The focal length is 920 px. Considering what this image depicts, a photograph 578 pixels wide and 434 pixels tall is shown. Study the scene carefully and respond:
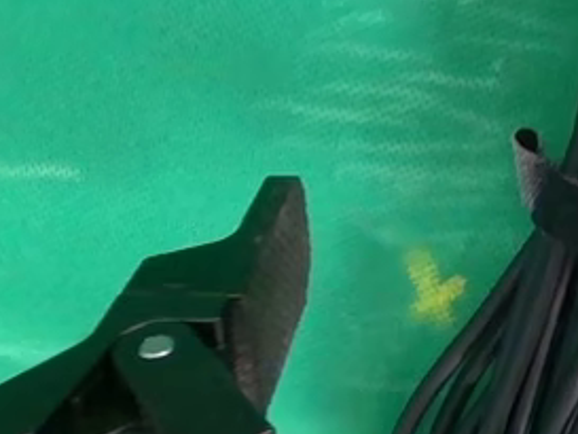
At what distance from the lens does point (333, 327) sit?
0.190m

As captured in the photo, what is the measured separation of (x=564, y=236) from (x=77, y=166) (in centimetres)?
9.8

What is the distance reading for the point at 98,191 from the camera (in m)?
0.193

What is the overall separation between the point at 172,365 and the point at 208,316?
0.012 m

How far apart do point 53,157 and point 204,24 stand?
0.041 metres

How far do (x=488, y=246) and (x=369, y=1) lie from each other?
0.052m

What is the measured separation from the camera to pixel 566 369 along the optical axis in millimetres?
149

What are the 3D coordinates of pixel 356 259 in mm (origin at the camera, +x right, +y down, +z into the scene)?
(14, 8, 184)

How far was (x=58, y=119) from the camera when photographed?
190mm

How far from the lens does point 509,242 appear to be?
0.174m

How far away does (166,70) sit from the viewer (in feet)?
0.594

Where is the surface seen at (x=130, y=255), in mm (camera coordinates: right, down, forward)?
(-30, 7, 196)

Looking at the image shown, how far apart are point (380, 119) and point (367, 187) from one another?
14mm

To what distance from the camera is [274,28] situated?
17.3cm

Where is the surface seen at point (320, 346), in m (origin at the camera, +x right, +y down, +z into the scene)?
(0.007, 0.026, 0.192)

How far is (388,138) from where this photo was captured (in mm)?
174

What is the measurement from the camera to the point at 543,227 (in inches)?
5.68
